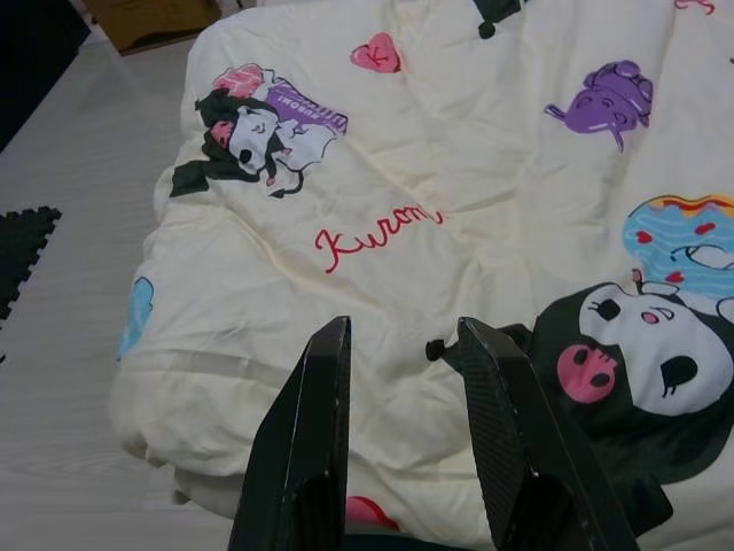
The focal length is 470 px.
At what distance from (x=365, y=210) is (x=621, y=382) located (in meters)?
0.254

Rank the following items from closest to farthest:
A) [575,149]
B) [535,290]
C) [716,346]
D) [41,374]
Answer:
[716,346], [535,290], [575,149], [41,374]

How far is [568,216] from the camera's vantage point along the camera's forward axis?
406mm

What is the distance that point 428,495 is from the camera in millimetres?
319

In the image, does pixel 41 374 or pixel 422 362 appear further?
pixel 41 374

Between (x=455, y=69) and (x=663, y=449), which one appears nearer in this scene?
(x=663, y=449)

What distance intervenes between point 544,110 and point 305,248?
284mm

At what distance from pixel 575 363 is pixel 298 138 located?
1.185ft

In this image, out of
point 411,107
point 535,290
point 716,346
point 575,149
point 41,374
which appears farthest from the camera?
point 41,374

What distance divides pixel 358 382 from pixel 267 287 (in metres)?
0.129

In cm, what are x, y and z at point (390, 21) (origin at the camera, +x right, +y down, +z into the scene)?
(2.9, -33.5, 62.1)

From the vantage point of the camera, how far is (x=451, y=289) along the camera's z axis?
1.243ft

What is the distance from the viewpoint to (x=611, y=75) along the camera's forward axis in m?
0.486

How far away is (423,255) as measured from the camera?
0.406 meters

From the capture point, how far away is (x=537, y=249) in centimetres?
39.2

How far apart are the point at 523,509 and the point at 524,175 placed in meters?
0.418

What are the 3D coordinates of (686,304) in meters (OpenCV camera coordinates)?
(0.216, 0.020, 0.320)

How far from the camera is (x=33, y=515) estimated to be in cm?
84.0

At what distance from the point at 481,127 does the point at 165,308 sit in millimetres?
364

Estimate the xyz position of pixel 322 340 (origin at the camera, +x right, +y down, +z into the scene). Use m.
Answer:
(-0.009, 0.014, 0.097)

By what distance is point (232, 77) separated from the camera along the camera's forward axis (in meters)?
0.606

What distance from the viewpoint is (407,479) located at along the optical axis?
32.4cm

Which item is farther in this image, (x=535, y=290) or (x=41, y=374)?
(x=41, y=374)
